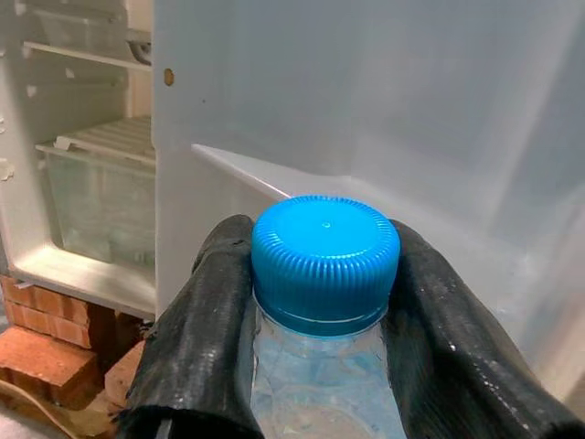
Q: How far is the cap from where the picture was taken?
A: 6.7 cm.
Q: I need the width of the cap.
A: 2.8 cm.
